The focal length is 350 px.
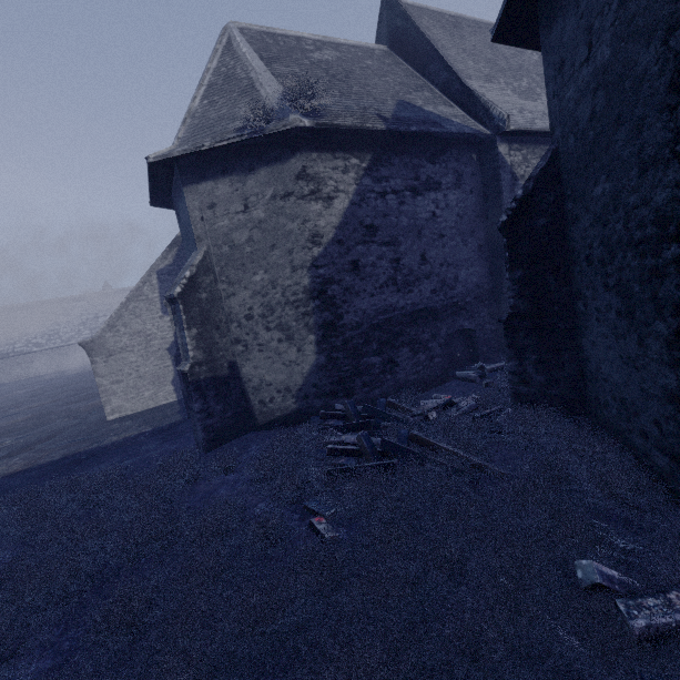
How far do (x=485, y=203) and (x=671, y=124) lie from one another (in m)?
8.23

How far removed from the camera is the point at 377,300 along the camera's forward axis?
9.38m

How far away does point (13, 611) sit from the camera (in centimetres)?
453

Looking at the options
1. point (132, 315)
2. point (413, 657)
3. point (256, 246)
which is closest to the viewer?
point (413, 657)

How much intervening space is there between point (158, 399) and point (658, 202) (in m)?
16.4

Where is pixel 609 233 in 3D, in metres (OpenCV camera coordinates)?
(3.60, -1.43, 4.73)

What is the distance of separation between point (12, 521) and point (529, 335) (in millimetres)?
10561

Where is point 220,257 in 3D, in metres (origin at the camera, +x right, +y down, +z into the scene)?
(-3.11, -2.13, 9.15)

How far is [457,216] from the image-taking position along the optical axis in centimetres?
1062

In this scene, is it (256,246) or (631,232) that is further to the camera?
(256,246)

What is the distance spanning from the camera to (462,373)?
10654 mm

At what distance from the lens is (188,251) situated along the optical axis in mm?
11041

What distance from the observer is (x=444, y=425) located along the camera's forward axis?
7.11m

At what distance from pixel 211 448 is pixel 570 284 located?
28.7 feet

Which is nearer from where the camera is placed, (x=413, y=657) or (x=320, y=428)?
(x=413, y=657)

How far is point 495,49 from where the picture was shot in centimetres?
1362

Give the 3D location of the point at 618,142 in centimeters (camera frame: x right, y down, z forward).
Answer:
(332, -236, 420)

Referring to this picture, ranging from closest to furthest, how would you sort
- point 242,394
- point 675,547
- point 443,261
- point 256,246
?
point 675,547
point 256,246
point 242,394
point 443,261

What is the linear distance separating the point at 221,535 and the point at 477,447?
435 centimetres

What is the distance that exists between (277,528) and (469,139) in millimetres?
11479

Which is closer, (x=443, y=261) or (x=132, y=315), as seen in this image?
(x=443, y=261)

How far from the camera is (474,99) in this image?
34.6 feet

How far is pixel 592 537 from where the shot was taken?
4040 millimetres
